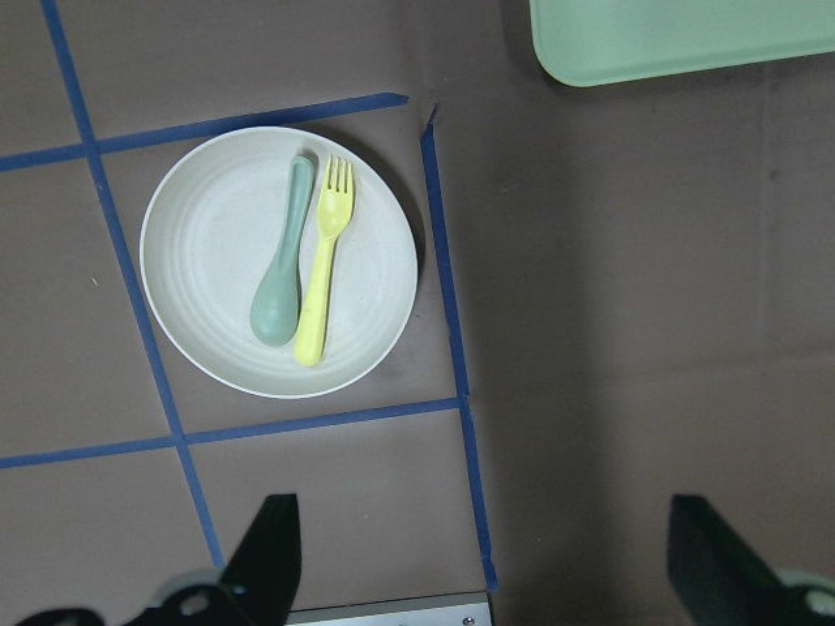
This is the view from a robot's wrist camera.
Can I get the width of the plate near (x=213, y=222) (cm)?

19 centimetres.

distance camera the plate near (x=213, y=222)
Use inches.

16 inches.

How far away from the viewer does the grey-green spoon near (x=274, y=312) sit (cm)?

44 centimetres.

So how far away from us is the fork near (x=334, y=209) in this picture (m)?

0.41 metres.

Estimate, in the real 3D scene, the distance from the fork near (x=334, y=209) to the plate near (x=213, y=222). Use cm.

8 centimetres.

